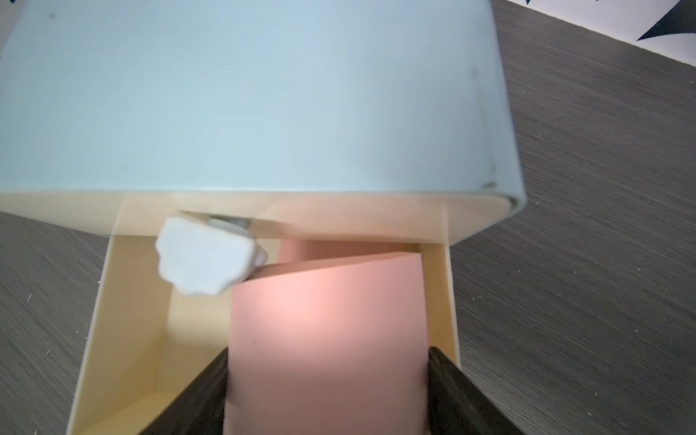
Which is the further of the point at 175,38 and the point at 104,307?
the point at 104,307

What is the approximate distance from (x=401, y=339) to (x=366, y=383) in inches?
0.61

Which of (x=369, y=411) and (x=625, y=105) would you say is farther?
(x=625, y=105)

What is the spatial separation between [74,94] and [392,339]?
4.58 inches

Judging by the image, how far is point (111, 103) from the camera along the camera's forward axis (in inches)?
2.71

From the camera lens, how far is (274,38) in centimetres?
7.0

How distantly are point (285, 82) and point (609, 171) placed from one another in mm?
307

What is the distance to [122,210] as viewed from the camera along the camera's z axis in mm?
77

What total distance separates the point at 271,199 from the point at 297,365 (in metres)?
0.04

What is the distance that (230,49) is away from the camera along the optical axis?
7.0 centimetres

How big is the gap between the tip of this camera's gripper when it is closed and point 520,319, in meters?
0.18

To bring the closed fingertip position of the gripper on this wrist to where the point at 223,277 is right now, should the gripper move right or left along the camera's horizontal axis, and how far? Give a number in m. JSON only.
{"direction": "left", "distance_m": 0.032}

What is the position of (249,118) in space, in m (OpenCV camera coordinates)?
(-0.023, -0.024, 0.063)

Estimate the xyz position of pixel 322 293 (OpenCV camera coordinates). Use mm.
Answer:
(-4, 20, 71)

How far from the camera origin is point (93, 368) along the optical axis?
0.11m

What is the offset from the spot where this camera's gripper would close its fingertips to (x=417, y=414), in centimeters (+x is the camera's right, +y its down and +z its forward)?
(2.5, 0.6, -1.9)

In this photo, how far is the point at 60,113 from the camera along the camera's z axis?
0.07m

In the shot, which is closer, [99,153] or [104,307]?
[99,153]

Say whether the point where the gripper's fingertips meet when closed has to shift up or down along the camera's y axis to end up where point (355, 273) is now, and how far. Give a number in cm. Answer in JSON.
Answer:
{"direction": "up", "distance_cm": 3.5}

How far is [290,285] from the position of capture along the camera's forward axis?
0.233 feet

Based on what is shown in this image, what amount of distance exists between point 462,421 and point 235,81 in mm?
106

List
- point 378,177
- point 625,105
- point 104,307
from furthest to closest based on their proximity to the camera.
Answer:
point 625,105 > point 104,307 > point 378,177

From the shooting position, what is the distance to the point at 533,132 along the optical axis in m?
0.24

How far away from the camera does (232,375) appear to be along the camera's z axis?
0.07 metres

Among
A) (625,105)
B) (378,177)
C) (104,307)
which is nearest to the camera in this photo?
(378,177)

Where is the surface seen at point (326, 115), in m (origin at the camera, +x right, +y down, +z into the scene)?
(-0.003, -0.024, 0.062)

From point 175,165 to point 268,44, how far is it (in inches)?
1.60
